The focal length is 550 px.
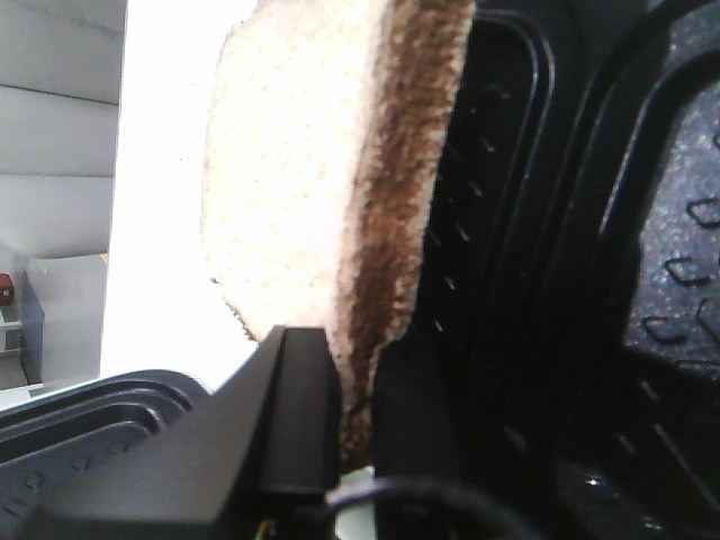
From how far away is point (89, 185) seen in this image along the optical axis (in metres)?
0.929

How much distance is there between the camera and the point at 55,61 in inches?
34.33

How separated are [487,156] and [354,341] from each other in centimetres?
6.0

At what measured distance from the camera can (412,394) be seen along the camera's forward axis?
0.091m

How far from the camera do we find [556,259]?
126mm

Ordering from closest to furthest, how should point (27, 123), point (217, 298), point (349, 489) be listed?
point (349, 489) < point (217, 298) < point (27, 123)

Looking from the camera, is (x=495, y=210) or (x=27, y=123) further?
(x=27, y=123)

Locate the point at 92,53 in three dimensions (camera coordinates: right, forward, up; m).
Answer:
(-0.425, 0.881, 0.303)

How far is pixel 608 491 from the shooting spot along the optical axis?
121mm

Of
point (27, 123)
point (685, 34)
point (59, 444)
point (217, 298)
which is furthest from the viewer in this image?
point (27, 123)

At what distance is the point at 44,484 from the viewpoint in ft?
0.553

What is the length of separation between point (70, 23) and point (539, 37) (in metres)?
0.908

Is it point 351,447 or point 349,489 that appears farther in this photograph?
point 351,447

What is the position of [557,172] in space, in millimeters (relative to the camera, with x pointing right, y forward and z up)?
(44, 123, 16)

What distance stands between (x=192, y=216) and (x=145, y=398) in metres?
0.225

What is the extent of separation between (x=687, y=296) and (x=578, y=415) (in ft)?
0.120

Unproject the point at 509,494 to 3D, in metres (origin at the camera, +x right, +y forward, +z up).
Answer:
(0.018, 0.069, -0.031)

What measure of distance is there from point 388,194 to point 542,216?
0.138ft

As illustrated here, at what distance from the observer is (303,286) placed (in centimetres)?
14.3

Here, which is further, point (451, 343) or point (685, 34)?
point (451, 343)

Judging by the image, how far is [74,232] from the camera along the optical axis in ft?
2.901

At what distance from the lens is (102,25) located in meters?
0.854

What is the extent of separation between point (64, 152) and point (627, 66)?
0.976 meters
